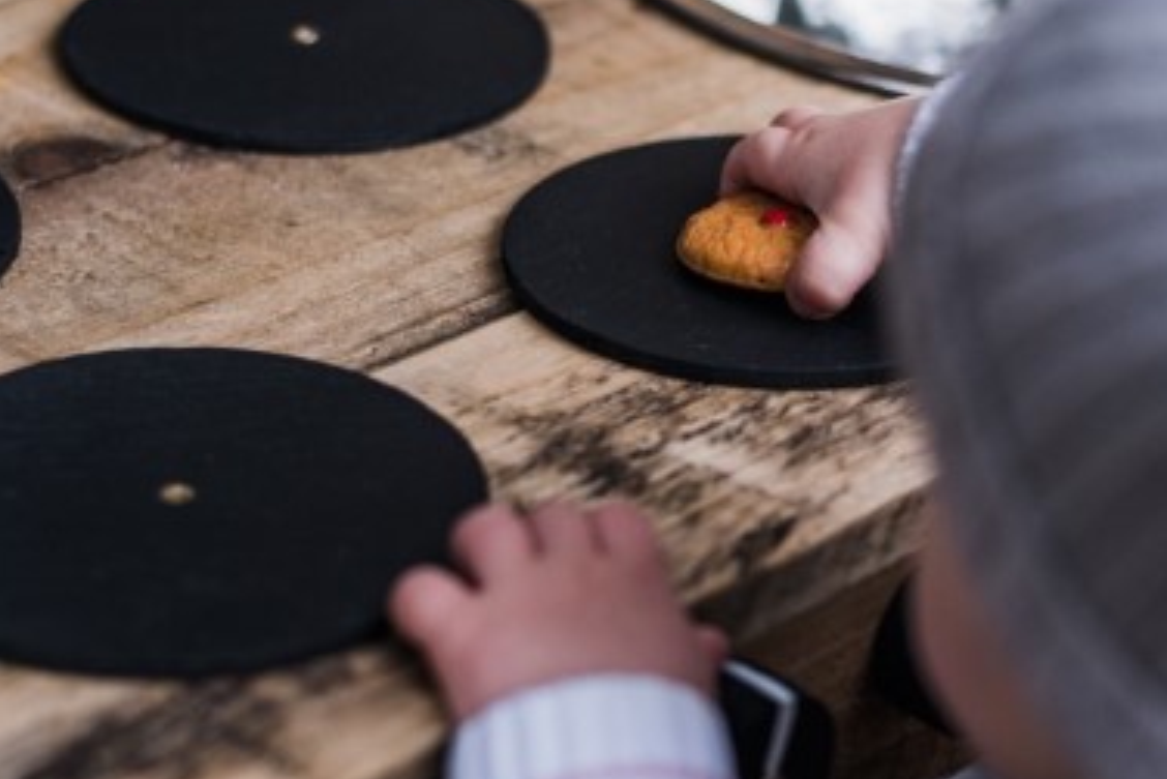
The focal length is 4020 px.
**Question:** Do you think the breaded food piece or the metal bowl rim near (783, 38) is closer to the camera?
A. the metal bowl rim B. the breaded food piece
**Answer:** B

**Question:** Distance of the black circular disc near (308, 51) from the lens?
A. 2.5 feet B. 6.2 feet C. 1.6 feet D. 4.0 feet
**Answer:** D

